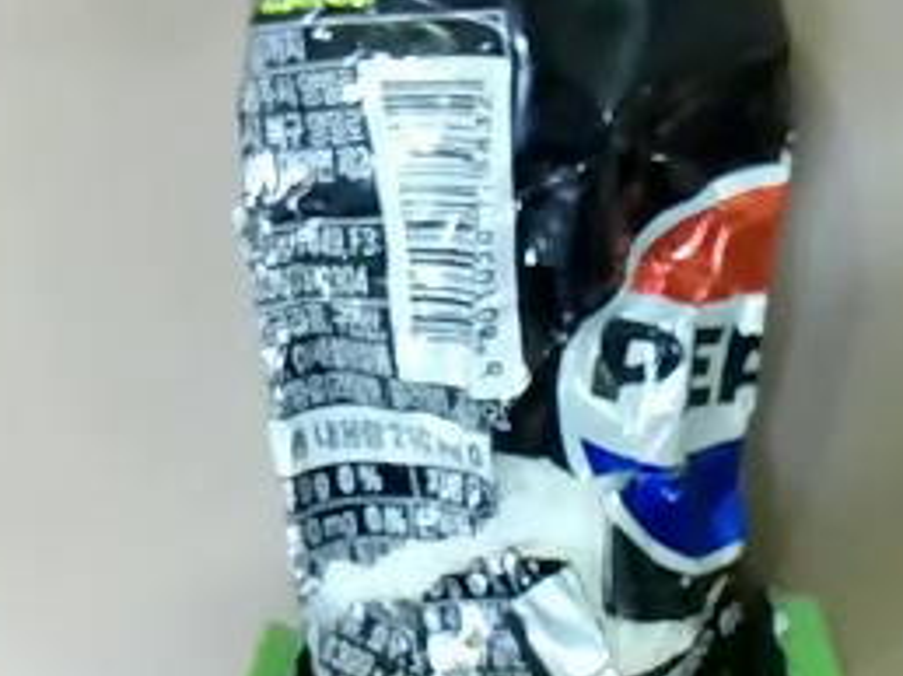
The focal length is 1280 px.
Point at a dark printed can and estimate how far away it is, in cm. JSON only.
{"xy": [516, 103], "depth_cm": 10.8}
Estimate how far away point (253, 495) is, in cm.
17.7
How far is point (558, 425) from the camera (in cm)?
12.0
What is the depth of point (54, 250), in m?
0.181
